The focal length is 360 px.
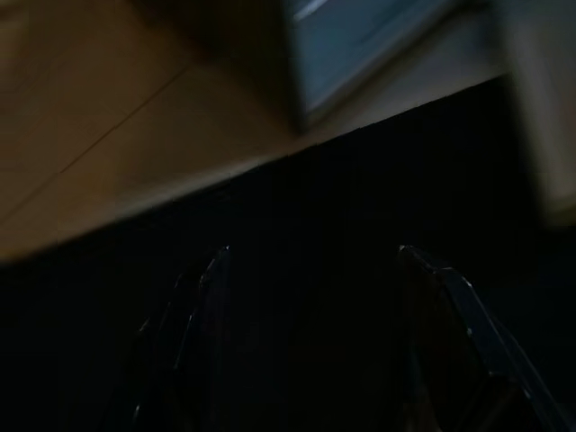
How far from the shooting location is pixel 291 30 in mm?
418

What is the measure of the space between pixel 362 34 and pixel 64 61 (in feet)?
2.305

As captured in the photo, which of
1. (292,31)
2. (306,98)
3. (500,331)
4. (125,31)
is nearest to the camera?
(500,331)

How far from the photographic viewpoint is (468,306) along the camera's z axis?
76 millimetres

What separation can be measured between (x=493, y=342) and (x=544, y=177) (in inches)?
25.28

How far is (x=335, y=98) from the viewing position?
0.677 metres

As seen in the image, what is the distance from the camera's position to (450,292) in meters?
0.079

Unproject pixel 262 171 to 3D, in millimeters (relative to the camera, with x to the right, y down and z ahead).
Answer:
(-54, -88, 703)

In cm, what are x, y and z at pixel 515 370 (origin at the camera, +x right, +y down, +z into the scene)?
(4.0, 2.7, 6.4)

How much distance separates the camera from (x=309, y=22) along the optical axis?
454 millimetres

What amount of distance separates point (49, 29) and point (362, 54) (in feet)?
2.523

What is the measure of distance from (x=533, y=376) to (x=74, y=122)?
0.944 metres

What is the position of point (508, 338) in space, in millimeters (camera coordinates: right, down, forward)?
(42, 24, 69)

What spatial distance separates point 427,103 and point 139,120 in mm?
608

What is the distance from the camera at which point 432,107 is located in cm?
69.6

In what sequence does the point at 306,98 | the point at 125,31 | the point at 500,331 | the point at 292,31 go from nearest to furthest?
the point at 500,331
the point at 292,31
the point at 306,98
the point at 125,31

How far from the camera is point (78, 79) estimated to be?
825 millimetres

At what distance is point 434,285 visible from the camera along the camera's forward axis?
0.282ft

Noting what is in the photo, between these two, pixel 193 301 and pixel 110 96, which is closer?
pixel 193 301

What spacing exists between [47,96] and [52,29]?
0.181m

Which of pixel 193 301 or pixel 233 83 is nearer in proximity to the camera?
pixel 193 301

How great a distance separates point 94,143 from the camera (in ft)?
2.593
